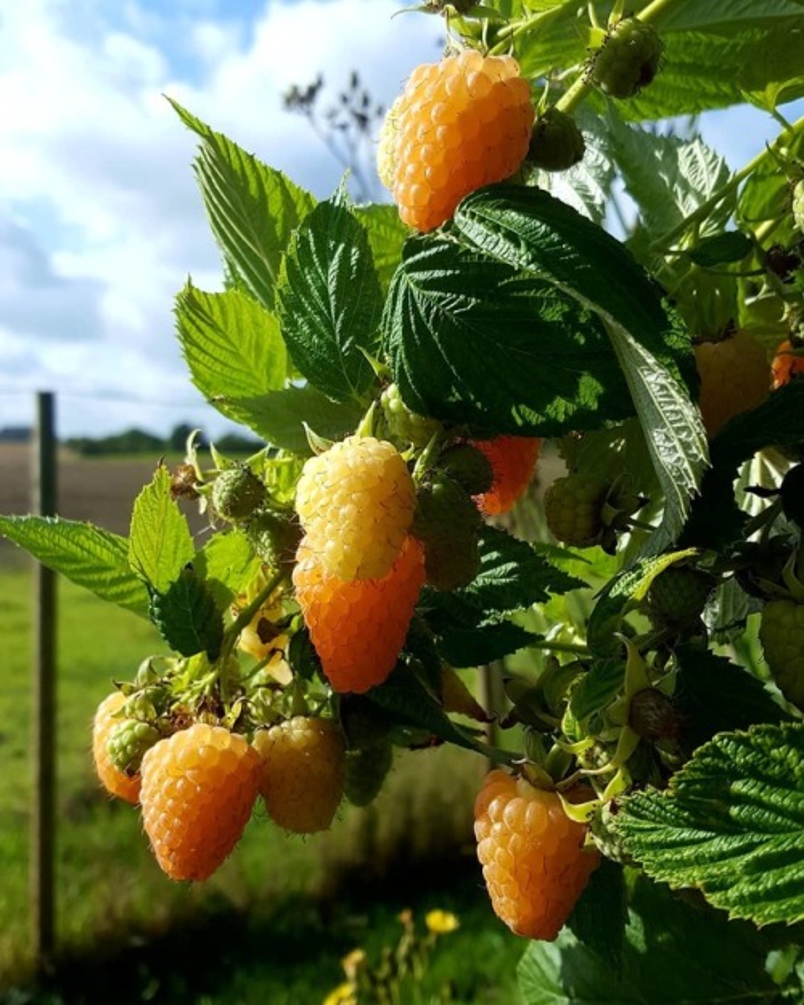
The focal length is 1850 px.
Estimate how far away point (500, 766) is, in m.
0.31
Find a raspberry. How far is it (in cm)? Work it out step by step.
Position in the image: (457, 134)
Endpoints: (406, 222), (504, 57)
Size in the image = sqrt((504 - 406)**2 + (222 - 57)**2) = 192 px
True size ~ 2.8 cm
Distance from the camera = focal length * true size / size in the image = 1850 * 2.8 / 192 = 27.0 cm
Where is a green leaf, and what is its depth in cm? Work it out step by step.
Position in the image: (623, 317)
Endpoints: (504, 185), (703, 468)
Size in the image = sqrt((703 - 504)**2 + (468 - 185)**2) = 346 px
True size ~ 4.8 cm
Distance from the camera = focal length * true size / size in the image = 1850 * 4.8 / 346 = 25.7 cm
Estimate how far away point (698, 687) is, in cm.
28.8
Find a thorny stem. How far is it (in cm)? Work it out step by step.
Position in the image: (248, 615)
Endpoints: (221, 660), (280, 573)
Size in the image = sqrt((280 - 221)**2 + (660 - 573)**2) = 105 px
True size ~ 1.7 cm
Distance from the camera = focal length * true size / size in the image = 1850 * 1.7 / 105 = 30.0 cm
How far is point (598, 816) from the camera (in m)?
0.28
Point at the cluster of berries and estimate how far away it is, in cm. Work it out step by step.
Position in the image: (214, 779)
Endpoints: (98, 775), (343, 785)
Size in the image = sqrt((343 - 98)**2 + (785 - 775)**2) = 245 px
True size ~ 4.0 cm
Distance from the camera = focal length * true size / size in the image = 1850 * 4.0 / 245 = 30.2 cm
